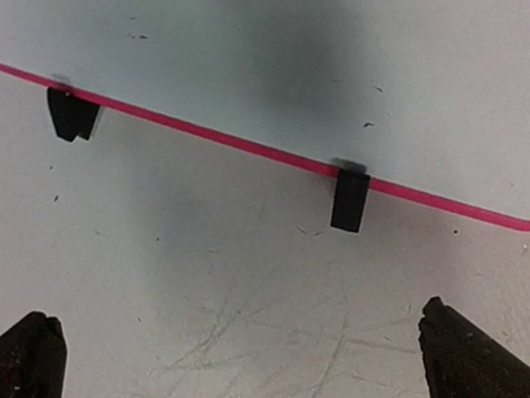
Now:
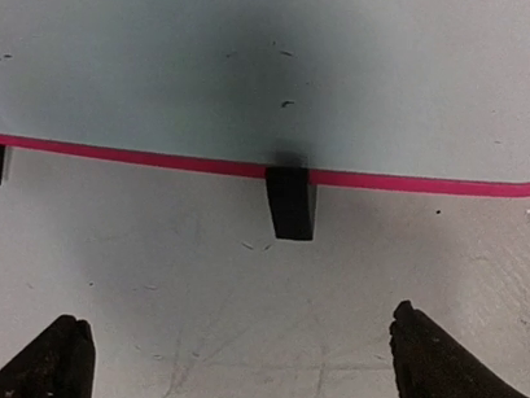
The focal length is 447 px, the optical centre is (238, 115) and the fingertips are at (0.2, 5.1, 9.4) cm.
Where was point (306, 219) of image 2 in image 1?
[359, 215]
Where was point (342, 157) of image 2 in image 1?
[397, 173]
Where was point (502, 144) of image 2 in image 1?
[514, 186]
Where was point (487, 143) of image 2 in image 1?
[503, 183]
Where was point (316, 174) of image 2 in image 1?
[375, 182]
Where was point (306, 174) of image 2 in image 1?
[368, 180]
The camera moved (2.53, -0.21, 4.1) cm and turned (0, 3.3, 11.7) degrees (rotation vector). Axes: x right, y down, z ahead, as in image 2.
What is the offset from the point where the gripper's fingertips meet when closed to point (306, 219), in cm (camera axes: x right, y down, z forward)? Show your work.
Same point in image 1: (359, 215)
Lens distortion: too large to triangulate
Estimated depth: about 14.2 cm
Right of the camera = (x - centre x) * depth / focal length = (306 - 238) * 14.2 / 447 = 2.2 cm
Down from the camera = (y - centre y) * depth / focal length = (219 - 115) * 14.2 / 447 = 3.3 cm
From the fingertips = (right, down, depth) - fingertips = (2.2, 3.3, 14.2) - (0.2, 5.1, 9.4) = (2.0, -1.8, 4.8) cm
Would the fingertips close on that exact spot? no
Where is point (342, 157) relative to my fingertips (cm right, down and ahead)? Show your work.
Same point in image 1: (397, 173)
Lens distortion: too large to triangulate
Estimated depth: about 13.1 cm
Right of the camera = (x - centre x) * depth / focal length = (342 - 238) * 13.1 / 447 = 3.0 cm
Down from the camera = (y - centre y) * depth / focal length = (157 - 115) * 13.1 / 447 = 1.2 cm
From the fingertips = (right, down, depth) - fingertips = (3.0, 1.2, 13.1) - (0.2, 5.1, 9.4) = (2.8, -3.9, 3.7) cm
Would the fingertips close on that exact spot? no
